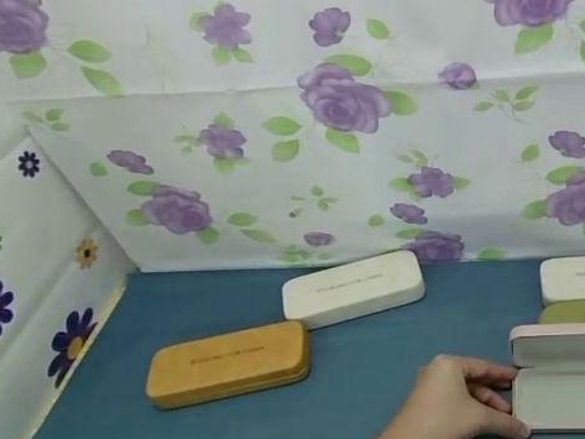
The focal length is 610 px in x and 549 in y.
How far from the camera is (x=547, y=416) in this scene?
54.9 centimetres

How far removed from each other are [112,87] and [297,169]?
0.600ft

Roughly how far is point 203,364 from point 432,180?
0.318 meters

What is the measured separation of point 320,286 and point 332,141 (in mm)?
206

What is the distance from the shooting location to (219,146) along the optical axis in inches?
25.97

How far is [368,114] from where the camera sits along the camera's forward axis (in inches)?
23.31

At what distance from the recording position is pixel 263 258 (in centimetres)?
81.3

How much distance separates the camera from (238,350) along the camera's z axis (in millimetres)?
705

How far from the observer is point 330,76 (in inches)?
22.67

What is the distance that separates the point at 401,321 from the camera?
0.694 m

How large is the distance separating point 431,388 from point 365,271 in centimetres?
22.4

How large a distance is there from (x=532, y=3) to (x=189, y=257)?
53.9 cm

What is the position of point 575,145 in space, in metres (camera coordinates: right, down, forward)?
(0.274, -0.081, 0.557)

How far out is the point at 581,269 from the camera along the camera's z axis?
632 millimetres

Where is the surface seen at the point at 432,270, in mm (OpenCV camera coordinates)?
(165, 71, 740)

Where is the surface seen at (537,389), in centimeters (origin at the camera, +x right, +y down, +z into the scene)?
(23.3, 18.9, 56.9)

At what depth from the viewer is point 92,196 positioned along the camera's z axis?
2.507 ft
